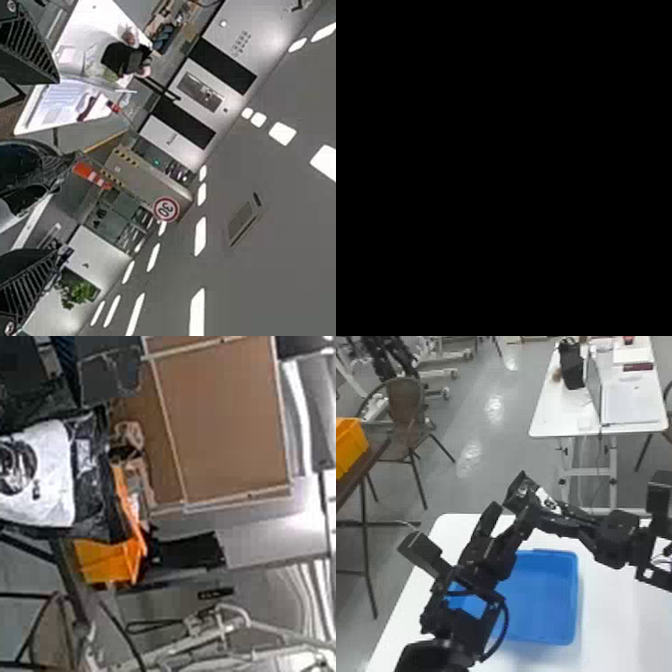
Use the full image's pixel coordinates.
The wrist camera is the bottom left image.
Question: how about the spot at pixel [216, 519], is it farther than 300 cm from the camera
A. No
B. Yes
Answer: B. Yes

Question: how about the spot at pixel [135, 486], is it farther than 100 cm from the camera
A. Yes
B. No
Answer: A. Yes

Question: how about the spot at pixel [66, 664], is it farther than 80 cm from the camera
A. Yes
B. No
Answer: A. Yes

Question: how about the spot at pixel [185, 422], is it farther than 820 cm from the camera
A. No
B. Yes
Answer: A. No

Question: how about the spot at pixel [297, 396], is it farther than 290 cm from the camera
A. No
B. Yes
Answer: B. Yes

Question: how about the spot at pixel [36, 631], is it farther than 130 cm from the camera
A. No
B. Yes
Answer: B. Yes

